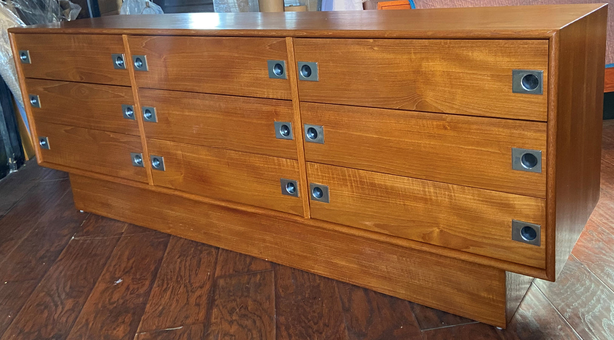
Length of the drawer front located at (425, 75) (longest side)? Roughly 0.60 m.
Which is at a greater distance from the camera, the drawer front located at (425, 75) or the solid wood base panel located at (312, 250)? The solid wood base panel.
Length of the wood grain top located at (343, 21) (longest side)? Roughly 1.55 m.
